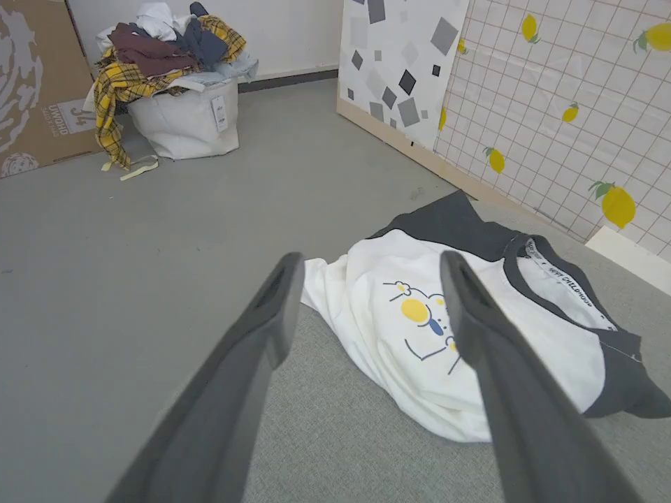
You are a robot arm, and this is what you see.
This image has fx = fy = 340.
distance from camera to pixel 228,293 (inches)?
roughly 31.4 inches
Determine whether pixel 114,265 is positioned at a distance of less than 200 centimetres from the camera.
yep
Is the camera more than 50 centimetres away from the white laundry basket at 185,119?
yep
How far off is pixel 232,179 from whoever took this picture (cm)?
roughly 110.5 centimetres
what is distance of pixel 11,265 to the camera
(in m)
roughly 0.816 metres
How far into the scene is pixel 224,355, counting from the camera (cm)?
roughly 7.6 centimetres
